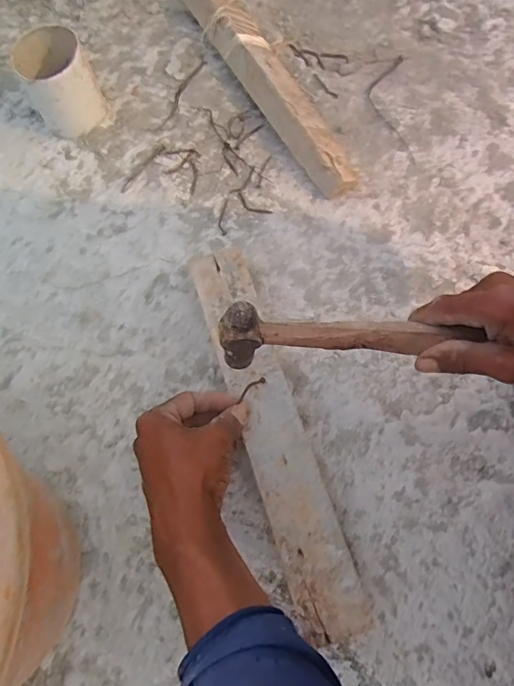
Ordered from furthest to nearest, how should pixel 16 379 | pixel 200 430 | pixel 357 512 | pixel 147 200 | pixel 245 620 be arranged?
pixel 147 200 → pixel 16 379 → pixel 357 512 → pixel 200 430 → pixel 245 620

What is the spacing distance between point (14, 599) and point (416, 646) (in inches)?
12.73

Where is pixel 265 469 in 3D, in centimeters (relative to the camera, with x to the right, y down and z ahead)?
(0.7, 10.7, 40.7)

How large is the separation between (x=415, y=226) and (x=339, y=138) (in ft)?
0.468

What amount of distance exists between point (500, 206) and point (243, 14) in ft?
1.294

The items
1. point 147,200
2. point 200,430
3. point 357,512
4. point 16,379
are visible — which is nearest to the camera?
point 200,430

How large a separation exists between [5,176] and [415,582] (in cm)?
61.0

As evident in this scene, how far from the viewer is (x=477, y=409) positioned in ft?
1.517

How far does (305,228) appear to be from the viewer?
53.5 cm

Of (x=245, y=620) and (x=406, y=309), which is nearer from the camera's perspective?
(x=245, y=620)

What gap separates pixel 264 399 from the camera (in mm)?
430

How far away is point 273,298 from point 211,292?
0.070 metres

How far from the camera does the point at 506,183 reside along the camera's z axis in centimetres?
53.8

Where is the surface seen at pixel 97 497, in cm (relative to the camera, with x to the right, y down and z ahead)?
(-15.0, 14.6, 45.1)

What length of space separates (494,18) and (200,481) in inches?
27.06

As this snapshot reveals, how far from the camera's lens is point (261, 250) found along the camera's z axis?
0.524 metres

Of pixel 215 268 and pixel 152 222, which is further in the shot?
pixel 152 222

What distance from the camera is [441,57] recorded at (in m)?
0.608

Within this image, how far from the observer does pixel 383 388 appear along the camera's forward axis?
47.3 cm

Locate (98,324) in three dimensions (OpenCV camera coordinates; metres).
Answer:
(-0.166, -0.020, 0.501)

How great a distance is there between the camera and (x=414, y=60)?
60.9 cm

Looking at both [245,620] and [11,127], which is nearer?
[245,620]

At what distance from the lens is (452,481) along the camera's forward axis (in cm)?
43.9
